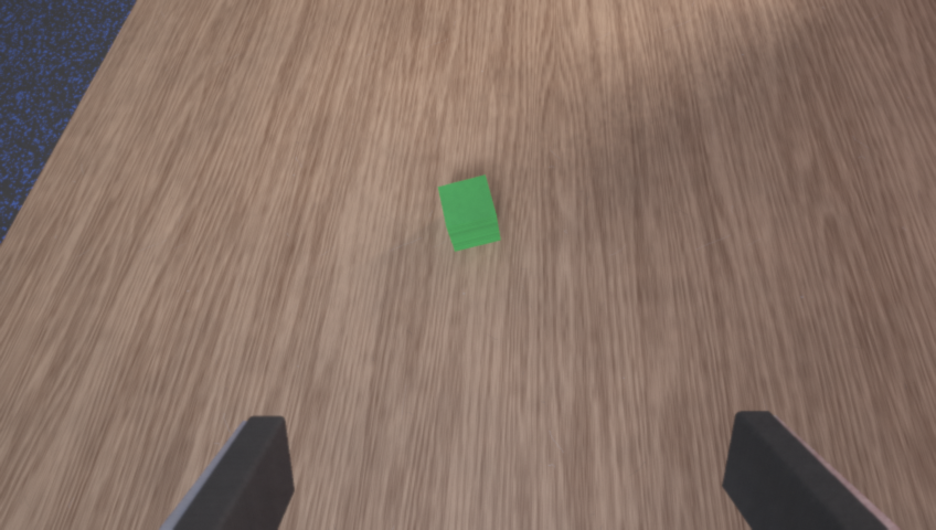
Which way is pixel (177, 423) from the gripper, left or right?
Left
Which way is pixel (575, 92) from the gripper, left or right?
Right
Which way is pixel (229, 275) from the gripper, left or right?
Left
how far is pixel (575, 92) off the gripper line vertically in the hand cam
Up 3.4 in
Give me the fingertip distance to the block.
11.4 in
